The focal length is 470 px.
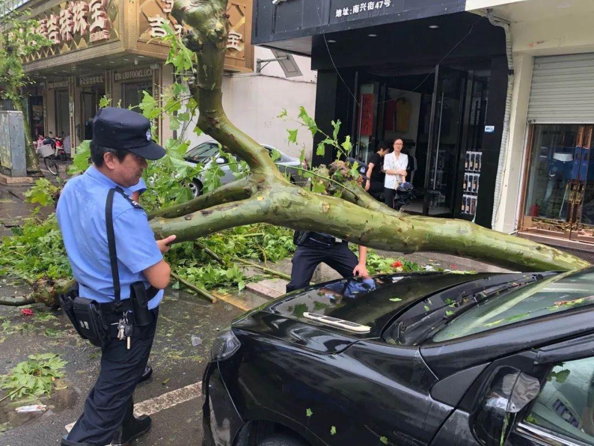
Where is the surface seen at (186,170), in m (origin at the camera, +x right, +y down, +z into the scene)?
(-1.02, -0.49, 4.39)

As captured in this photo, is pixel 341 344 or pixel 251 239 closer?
pixel 341 344

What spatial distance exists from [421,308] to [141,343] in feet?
4.72

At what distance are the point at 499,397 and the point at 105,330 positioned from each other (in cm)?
173

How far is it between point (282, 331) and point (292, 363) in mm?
250

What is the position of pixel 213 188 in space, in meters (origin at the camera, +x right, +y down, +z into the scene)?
(-0.80, -0.33, 4.54)

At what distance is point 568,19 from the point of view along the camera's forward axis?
737 cm

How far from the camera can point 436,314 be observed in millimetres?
2240

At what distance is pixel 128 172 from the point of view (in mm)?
2250

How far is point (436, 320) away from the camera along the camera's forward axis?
7.04ft

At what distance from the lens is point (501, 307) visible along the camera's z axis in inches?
80.5

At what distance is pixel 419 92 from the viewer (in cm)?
1209

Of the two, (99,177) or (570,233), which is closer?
(99,177)

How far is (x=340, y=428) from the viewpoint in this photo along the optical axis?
1.76 metres

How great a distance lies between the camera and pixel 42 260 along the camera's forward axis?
5.74 metres

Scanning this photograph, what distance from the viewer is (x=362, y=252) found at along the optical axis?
3.84 m

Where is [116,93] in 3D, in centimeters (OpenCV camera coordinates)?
(-742, -530, 1950)

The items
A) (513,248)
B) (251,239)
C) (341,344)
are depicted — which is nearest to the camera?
(341,344)

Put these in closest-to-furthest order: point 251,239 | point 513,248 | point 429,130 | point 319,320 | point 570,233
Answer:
point 319,320 < point 513,248 < point 251,239 < point 570,233 < point 429,130

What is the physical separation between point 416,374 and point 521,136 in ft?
26.0

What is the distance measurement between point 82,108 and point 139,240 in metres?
23.2

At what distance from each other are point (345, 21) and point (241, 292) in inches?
238

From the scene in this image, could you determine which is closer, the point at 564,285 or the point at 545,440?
the point at 545,440
